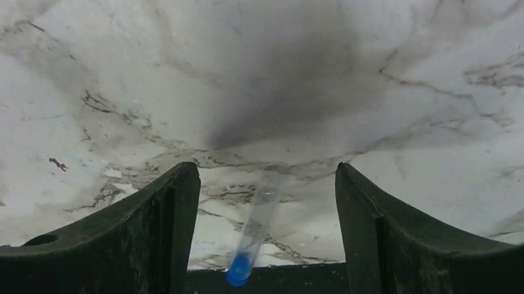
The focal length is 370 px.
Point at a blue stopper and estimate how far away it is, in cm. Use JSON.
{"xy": [238, 271], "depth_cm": 20.5}
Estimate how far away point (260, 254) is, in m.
0.21
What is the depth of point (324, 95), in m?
0.14
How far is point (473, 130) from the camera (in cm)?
15.0
